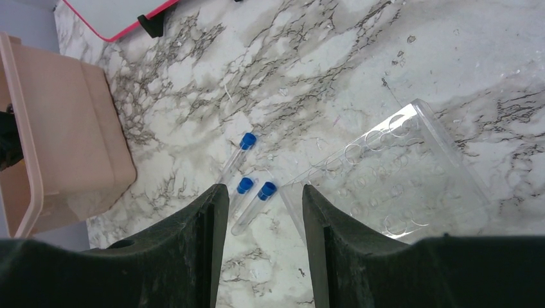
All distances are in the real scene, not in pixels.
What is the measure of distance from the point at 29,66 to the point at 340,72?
18.05 inches

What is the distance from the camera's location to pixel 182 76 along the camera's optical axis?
0.380 meters

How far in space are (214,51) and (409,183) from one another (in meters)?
0.262

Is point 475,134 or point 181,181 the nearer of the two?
point 475,134

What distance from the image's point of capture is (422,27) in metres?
0.202

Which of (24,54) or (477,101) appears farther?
(24,54)

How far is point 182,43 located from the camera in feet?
1.234

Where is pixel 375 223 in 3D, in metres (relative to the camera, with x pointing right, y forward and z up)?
(0.084, 0.232, -0.057)

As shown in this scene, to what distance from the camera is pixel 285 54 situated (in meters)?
0.276

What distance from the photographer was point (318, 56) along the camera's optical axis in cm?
25.4

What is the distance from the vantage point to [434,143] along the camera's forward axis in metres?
0.202

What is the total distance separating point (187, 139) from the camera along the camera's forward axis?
0.382 meters

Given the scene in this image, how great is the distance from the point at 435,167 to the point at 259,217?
183 millimetres

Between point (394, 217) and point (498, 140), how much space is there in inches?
3.50

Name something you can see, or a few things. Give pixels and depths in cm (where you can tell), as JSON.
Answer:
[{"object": "clear tube rack", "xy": [392, 186]}, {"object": "tubes", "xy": [241, 192], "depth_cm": 31.3}]

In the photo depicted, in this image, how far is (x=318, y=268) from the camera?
9.6 centimetres

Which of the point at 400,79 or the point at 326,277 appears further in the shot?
the point at 400,79

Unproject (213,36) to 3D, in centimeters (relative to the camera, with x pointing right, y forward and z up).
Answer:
(-7.4, 33.7, 14.5)
